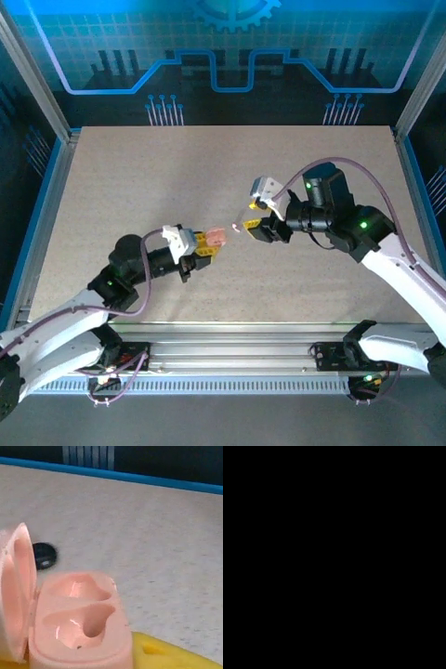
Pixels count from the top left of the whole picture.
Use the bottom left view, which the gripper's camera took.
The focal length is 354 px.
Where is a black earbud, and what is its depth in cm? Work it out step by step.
Position in the image: (46, 553)
Endpoints: (44, 542), (48, 569)
Size in the image = sqrt((48 - 44)**2 + (569 - 542)**2) = 27 px
Actual size ~ 3.9 cm
Depth = focal length * actual size / size in the image = 354 * 3.9 / 27 = 51.1 cm
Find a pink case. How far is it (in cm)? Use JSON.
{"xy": [78, 654], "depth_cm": 6.0}
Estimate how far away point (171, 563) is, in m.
0.48
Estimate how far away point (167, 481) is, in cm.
73.5
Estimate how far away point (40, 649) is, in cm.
6.2
